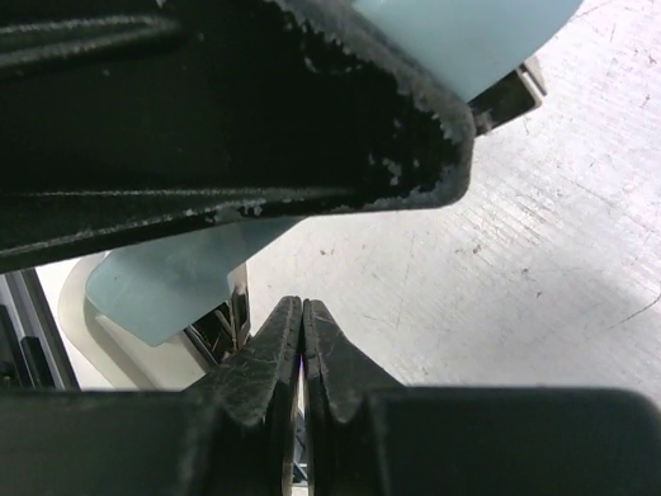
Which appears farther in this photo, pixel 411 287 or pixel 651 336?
pixel 411 287

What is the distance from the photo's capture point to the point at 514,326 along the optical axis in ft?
0.70

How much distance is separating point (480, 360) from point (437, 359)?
0.02 meters

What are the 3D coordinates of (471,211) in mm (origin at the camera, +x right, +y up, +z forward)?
(66, 17, 237)

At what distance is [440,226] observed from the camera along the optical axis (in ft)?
0.80

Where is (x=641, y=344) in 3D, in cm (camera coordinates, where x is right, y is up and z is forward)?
(11.5, -3.6, 18.8)

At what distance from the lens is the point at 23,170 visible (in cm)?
6.2

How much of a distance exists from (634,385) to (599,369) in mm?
12

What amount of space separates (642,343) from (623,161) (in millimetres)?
73

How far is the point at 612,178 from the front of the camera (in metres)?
0.21

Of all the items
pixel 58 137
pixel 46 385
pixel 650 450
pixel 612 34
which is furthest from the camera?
pixel 46 385

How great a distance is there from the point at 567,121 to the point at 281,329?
0.570 ft

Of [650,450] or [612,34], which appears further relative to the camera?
[612,34]

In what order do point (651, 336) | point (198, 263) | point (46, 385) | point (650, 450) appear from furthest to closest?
point (46, 385) > point (651, 336) > point (198, 263) > point (650, 450)

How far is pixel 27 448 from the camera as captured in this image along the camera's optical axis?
30 millimetres

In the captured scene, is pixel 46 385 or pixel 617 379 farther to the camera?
pixel 46 385

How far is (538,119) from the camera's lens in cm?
22.9

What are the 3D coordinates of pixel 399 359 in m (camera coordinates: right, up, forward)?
(0.032, -0.053, 0.238)

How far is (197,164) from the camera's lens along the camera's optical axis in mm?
59

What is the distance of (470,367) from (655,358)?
6.8cm

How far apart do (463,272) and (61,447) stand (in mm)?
216

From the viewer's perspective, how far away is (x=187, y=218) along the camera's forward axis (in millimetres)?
61

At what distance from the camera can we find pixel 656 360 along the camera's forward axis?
184 mm
